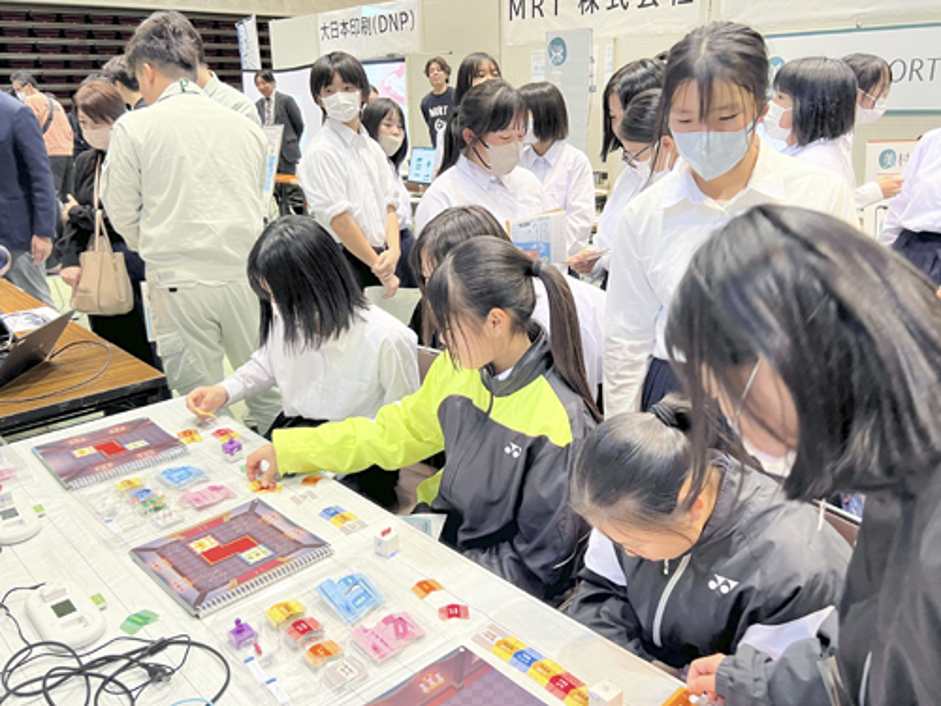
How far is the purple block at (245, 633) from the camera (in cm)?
100.1
